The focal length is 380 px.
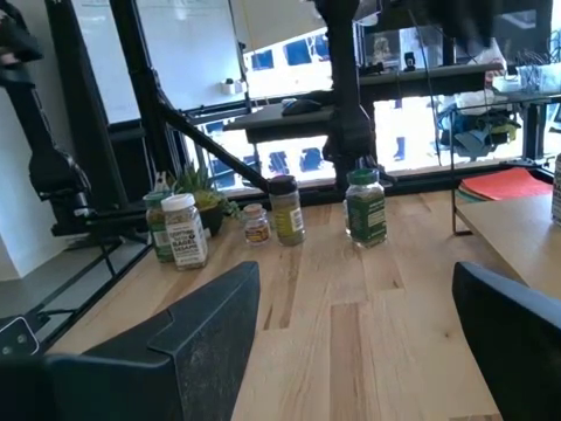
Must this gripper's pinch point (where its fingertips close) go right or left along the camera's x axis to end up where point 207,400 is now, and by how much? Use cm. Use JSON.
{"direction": "left", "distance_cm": 3.6}

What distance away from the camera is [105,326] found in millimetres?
471

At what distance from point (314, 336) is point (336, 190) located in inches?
17.32

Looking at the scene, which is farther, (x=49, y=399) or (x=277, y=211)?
(x=277, y=211)

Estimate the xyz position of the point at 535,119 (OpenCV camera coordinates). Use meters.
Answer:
(1.918, -0.683, 2.644)

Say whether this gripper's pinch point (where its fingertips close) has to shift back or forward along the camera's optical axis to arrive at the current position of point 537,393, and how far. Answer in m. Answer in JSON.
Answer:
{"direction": "back", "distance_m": 0.041}

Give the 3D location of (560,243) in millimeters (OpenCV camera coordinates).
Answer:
(295, 35, 367)

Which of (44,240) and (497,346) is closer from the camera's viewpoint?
(497,346)

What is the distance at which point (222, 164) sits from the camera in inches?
31.05

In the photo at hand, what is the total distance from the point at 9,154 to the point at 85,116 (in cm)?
79.3

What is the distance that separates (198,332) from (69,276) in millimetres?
2914

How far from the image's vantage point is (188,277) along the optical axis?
1.822ft

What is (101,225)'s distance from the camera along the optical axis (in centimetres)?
83.2

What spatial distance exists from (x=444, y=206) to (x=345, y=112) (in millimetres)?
243

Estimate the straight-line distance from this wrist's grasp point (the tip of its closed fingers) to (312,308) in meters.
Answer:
0.333

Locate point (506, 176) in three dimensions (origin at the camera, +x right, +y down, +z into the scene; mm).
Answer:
(430, -66, 677)

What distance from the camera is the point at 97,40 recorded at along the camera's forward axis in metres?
2.338

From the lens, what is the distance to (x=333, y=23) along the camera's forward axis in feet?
2.076

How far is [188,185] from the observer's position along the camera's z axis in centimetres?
69.7

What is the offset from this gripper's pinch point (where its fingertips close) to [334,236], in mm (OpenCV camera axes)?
(65, 23, 495)

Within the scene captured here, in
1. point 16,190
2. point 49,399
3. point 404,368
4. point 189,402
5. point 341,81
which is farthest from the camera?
point 16,190

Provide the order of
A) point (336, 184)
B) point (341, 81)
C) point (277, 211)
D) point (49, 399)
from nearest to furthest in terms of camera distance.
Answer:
point (49, 399) → point (277, 211) → point (341, 81) → point (336, 184)

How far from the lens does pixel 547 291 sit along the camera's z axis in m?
0.302

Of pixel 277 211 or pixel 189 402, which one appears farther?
pixel 277 211

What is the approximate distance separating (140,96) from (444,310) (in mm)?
625

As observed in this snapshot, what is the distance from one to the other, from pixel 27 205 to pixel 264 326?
299.5cm

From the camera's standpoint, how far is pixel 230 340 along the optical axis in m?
0.084
